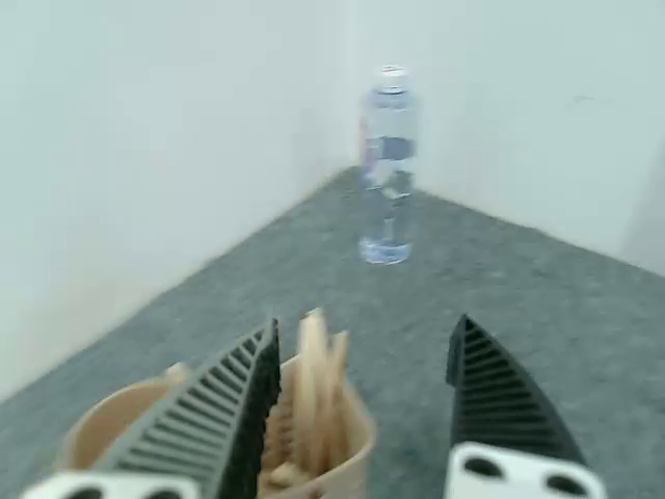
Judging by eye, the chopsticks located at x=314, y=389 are 27.2 cm from the camera.
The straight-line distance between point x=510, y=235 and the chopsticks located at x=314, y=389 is 44.4 cm.
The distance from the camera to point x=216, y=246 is 60.5 cm.
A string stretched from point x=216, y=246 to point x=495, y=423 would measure 55.0 cm.
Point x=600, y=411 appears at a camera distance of 42.4 cm.
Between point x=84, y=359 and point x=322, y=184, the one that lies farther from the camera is point x=322, y=184.
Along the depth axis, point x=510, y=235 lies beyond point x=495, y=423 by 53.9 cm.
